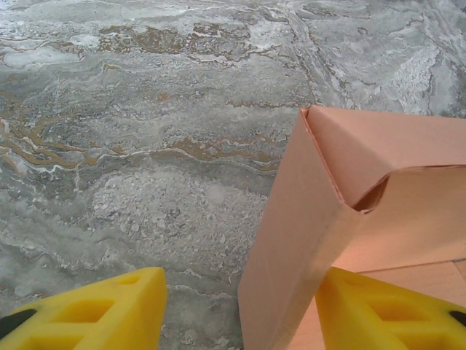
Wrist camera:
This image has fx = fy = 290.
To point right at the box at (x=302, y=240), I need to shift 1.7 cm to the right and 2.0 cm up.
